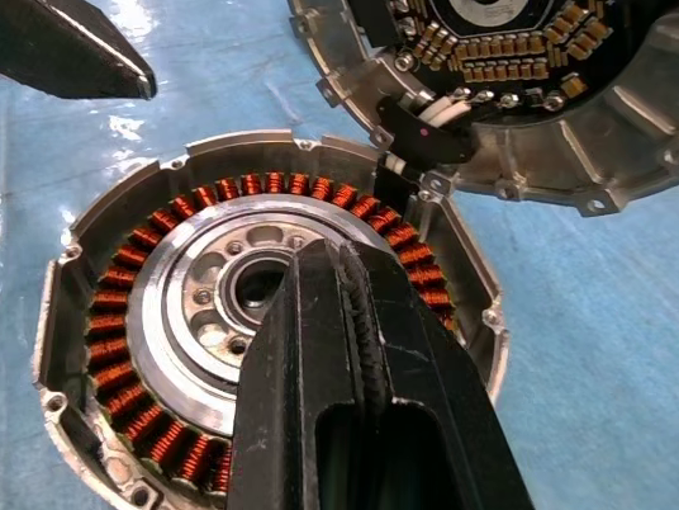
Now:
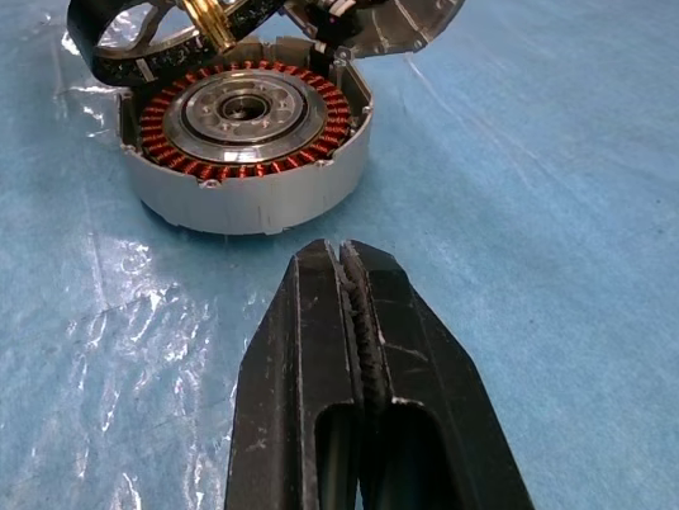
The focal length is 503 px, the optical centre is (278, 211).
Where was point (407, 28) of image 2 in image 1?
[576, 174]
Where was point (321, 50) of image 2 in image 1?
[396, 169]
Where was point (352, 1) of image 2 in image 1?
[465, 107]
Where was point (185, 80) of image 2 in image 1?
[169, 224]
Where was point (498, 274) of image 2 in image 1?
out of view
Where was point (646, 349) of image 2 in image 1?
out of view
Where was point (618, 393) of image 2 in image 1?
out of view
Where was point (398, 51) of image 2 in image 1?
[546, 201]
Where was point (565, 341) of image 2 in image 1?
out of view
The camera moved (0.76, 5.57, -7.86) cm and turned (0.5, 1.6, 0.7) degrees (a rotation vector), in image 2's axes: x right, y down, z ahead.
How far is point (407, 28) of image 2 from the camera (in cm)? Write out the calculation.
Same point in image 1: (576, 174)
Lens distortion: small
Corrected for the turn = (576, 174) rotated by (-0.5, -1.6, -0.7) degrees = (557, 175)
Shift in x = 557 − 407 = 150 px
Pixels from centre = 557 − 278 = 279 px
Depth = (focal length × move right − pixels from centre × move ahead) / shift = (503 × 0.76 − 279 × (-7.86)) / 150 = (382.28 − (-2192.94)) / 150 = 2575.22 / 150 = 17.2 cm
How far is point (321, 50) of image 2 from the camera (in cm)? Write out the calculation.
Same point in image 1: (396, 169)
Lens distortion: small
Corrected for the turn = (396, 169) rotated by (-0.5, -1.6, -0.7) degrees = (381, 172)
Shift in y = 172 − 50 = 122 px
Pixels from centre = 172 − 211 = -39 px
Depth = (focal length × move down − pixels from centre × move ahead) / shift = (503 × 5.57 − (-39) × (-7.86)) / 122 = (2801.71 − 306.54) / 122 = 2495.17 / 122 = 20.5 cm
